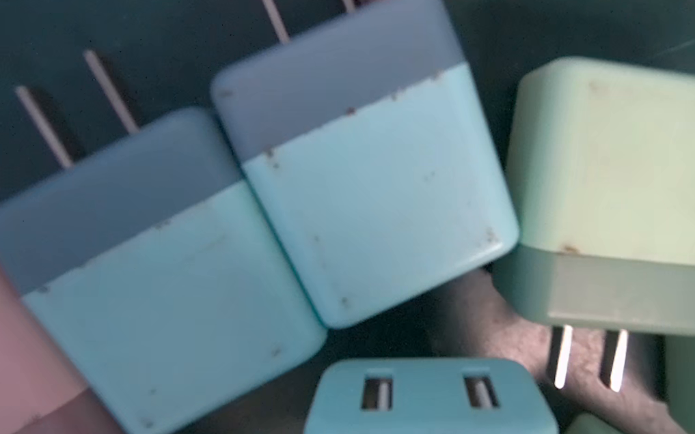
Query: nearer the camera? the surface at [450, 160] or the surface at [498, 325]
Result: the surface at [450, 160]
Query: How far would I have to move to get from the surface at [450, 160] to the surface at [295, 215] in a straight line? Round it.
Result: 3 centimeters
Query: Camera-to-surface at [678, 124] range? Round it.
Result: 7 centimeters
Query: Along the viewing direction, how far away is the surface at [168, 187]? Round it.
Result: 8 centimeters
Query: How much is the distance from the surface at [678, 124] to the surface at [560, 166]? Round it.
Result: 2 centimeters
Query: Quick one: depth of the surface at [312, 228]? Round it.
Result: 8 centimeters
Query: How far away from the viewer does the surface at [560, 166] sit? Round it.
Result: 7 centimeters
